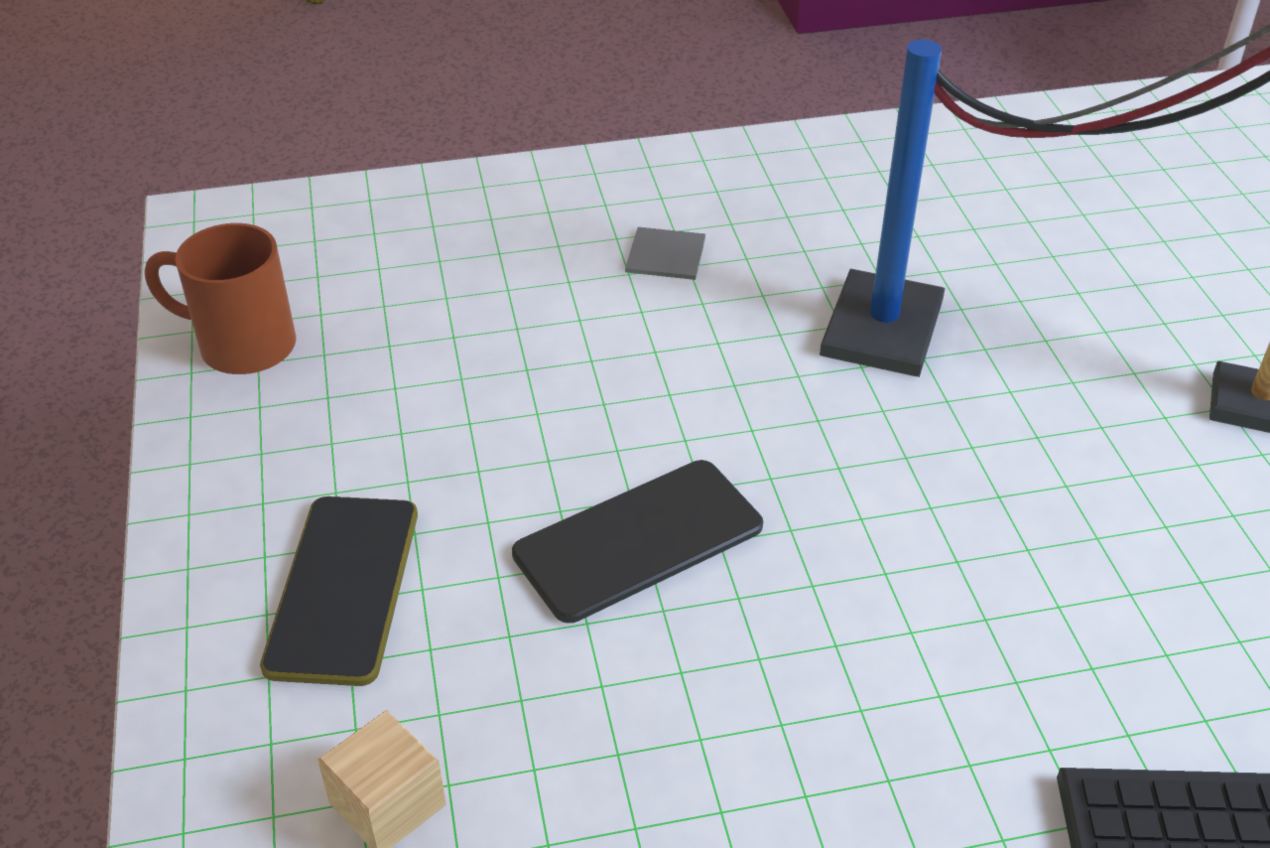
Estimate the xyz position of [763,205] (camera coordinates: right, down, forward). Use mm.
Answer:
(107, -182, 1201)

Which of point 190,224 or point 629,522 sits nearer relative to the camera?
point 629,522

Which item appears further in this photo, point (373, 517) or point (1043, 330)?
point (1043, 330)

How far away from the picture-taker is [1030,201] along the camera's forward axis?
1.204 meters

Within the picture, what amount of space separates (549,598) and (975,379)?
0.364 meters

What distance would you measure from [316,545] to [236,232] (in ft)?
0.865

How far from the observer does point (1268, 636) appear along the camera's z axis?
0.874 m

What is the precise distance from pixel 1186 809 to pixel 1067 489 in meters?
0.251

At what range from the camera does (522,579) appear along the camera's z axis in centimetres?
90.7

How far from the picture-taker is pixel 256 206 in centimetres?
120.1

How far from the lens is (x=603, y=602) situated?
34.83 inches

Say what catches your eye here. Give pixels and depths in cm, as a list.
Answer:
- tile (666, 253): 114.6 cm

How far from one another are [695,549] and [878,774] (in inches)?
7.35

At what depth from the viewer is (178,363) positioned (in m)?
1.057

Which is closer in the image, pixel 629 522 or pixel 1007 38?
pixel 629 522

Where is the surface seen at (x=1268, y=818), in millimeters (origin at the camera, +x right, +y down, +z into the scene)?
(337, 210, 768)

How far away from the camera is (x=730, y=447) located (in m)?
0.993

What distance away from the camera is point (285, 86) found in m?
2.511
